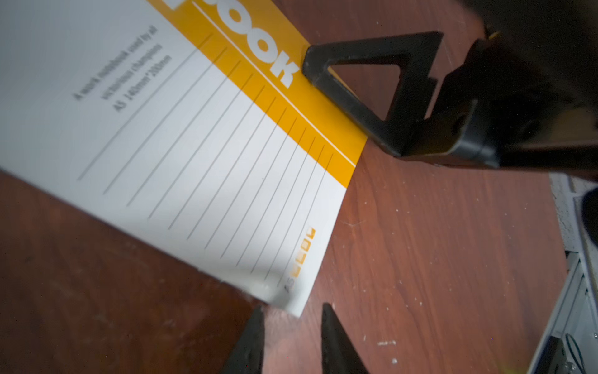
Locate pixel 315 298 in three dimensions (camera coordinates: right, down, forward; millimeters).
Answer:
(13, 59, 125)

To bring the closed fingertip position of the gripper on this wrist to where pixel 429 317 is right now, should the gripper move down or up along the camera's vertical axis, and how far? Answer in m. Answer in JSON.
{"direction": "down", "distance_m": 0.047}

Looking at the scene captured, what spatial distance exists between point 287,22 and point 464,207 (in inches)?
8.94

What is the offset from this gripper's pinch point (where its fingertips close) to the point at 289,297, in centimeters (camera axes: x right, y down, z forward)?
(-0.3, 0.3, 2.1)

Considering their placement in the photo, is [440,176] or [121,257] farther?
[440,176]

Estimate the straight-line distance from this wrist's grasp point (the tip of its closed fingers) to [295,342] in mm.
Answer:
35

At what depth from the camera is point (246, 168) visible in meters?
0.110

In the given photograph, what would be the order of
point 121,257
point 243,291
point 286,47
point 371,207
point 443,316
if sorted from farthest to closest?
point 443,316 → point 371,207 → point 286,47 → point 243,291 → point 121,257

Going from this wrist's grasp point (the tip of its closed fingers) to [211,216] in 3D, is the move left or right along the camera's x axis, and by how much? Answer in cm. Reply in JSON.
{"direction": "left", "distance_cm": 4.0}

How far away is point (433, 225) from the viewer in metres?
0.188

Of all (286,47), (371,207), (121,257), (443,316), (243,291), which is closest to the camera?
(121,257)

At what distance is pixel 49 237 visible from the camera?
76 millimetres

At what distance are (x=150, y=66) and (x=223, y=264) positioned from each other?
9.0cm

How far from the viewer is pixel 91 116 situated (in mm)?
82

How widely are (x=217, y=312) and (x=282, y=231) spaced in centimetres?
4.8

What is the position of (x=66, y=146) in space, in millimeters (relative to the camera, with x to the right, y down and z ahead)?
(-85, -16, 78)

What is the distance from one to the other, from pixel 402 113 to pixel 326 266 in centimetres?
9.9

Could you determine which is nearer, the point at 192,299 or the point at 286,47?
the point at 192,299

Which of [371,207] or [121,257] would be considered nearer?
[121,257]

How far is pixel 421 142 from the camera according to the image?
0.112 m

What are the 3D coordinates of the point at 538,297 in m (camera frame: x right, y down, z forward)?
(0.336, 0.134, 0.288)

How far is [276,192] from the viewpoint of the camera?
11.7 centimetres

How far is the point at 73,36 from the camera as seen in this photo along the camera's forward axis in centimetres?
8.2

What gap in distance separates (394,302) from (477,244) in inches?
5.47

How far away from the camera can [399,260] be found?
0.162 metres

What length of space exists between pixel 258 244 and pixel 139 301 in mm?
54

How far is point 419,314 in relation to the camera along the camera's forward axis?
0.168m
